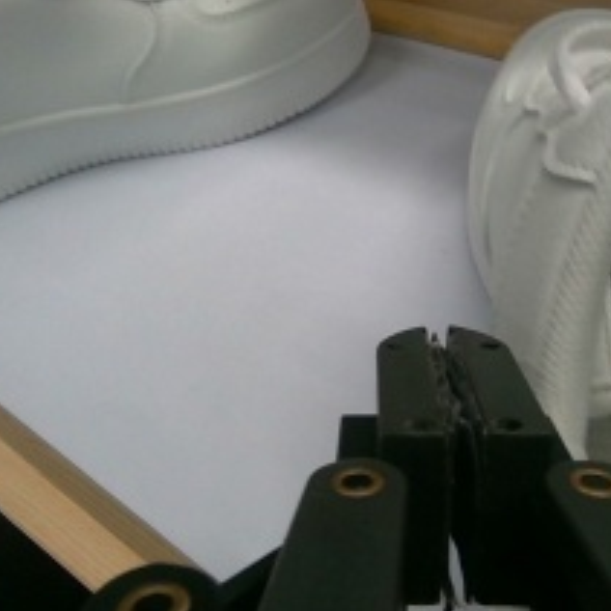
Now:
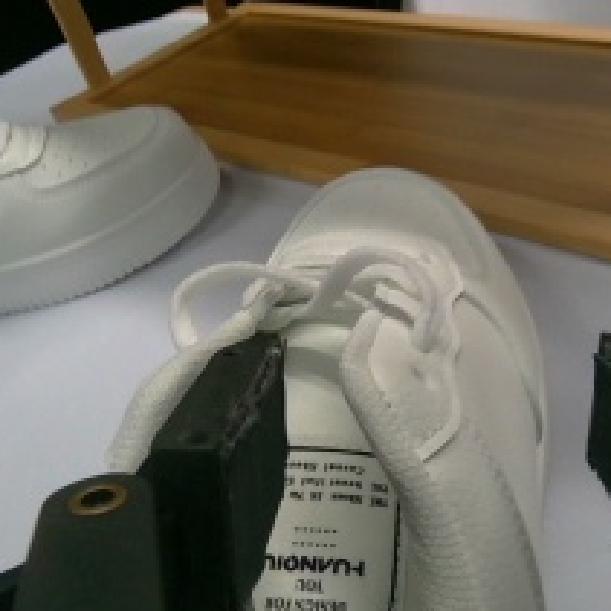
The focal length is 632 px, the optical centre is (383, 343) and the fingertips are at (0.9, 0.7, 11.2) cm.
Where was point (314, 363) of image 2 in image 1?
out of view
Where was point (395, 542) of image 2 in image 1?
out of view
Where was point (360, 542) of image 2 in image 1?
out of view
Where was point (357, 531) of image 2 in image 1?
out of view
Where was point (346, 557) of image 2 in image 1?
out of view
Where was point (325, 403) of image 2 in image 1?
out of view
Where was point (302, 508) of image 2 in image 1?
out of view
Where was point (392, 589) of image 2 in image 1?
out of view
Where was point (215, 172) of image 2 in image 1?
[367, 25]
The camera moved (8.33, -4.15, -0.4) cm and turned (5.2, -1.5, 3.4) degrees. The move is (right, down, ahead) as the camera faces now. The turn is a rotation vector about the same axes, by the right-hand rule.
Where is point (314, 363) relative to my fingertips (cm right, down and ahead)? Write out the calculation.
Match in image 1: out of view, so can't triangulate
Estimated depth ~ 15.2 cm
Right of the camera = (x - centre x) * depth / focal length = (314 - 383) * 15.2 / 632 = -1.7 cm
Down from the camera = (y - centre y) * depth / focal length = (363 - 343) * 15.2 / 632 = 0.5 cm
From the fingertips = (right, down, depth) - fingertips = (-1.7, 0.5, 15.2) - (0.9, 0.7, 11.2) = (-2.6, -0.2, 4.0) cm
Between the fingers? no
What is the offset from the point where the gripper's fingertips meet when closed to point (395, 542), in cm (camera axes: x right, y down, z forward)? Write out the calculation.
Match in image 1: out of view, so can't triangulate
Estimated depth ~ 13.3 cm
Right of the camera = (x - centre x) * depth / focal length = (395 - 383) * 13.3 / 632 = 0.3 cm
Down from the camera = (y - centre y) * depth / focal length = (542 - 343) * 13.3 / 632 = 4.2 cm
From the fingertips = (right, down, depth) - fingertips = (0.3, 4.2, 13.3) - (0.9, 0.7, 11.2) = (-0.6, 3.5, 2.1) cm
Between the fingers? no
